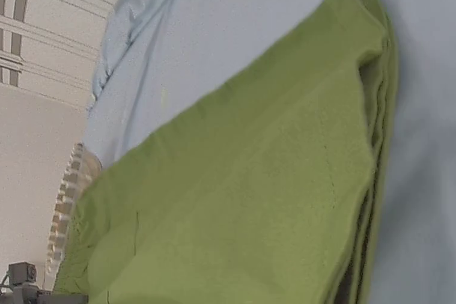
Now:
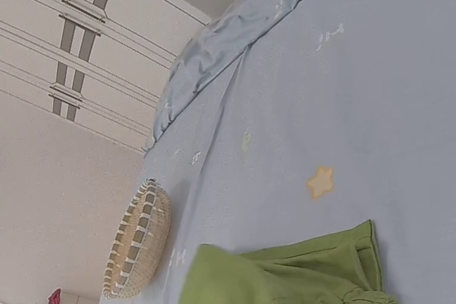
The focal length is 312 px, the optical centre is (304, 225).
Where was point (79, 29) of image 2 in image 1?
out of view
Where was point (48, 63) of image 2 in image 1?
out of view
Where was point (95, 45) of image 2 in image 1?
[29, 4]
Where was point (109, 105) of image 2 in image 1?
[51, 65]
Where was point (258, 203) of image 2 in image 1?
hidden
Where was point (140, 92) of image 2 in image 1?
[81, 48]
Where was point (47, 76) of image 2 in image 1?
out of view
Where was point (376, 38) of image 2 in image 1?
out of view
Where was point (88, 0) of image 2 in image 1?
out of view
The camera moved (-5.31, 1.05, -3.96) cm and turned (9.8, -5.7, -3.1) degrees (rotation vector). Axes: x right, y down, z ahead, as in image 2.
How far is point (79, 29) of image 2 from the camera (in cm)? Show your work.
Same point in image 1: out of view, so can't triangulate
Depth ≈ 120.3 cm
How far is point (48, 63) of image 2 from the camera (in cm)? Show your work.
Same point in image 1: out of view, so can't triangulate
Depth ≈ 141.0 cm
